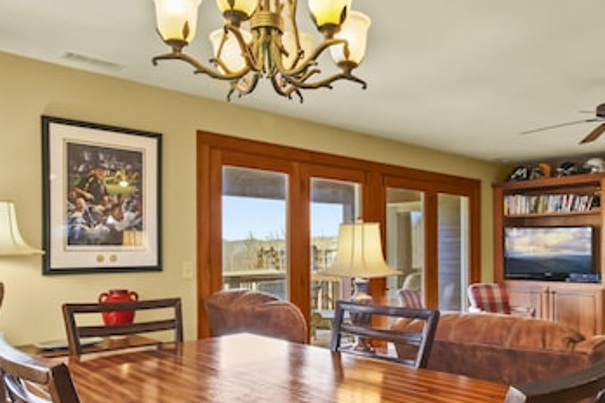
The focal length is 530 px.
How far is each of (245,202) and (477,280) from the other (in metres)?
3.54

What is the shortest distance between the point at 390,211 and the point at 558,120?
180 centimetres

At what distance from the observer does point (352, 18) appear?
198cm

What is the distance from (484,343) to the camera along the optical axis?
2066mm

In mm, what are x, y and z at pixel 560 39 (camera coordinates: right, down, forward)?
(1397, -864, 2920)

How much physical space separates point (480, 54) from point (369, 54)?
2.13 feet

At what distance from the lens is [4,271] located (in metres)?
3.05

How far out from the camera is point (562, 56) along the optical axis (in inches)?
125

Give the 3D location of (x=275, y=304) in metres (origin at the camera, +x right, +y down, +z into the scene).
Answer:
(-0.15, 0.61, 3.04)

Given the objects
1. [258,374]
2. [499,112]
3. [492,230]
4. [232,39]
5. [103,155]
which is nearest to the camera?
[258,374]

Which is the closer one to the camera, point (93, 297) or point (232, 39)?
point (232, 39)

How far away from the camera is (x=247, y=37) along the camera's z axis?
7.48 ft

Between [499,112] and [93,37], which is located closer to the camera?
[93,37]

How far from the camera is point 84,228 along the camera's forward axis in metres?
3.37

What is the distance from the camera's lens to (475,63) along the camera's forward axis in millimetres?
3314

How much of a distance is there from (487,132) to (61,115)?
373 centimetres

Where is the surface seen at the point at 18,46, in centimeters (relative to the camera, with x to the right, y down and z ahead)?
(-153, -82, 309)

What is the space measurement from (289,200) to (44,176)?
1.93 m

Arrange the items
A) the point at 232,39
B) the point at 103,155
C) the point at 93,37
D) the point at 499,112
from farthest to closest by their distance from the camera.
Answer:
the point at 499,112, the point at 103,155, the point at 93,37, the point at 232,39

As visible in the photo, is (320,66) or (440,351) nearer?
(440,351)

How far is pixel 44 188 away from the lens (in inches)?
127

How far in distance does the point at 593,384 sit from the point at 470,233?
5.83 m

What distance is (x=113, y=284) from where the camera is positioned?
3.47 meters
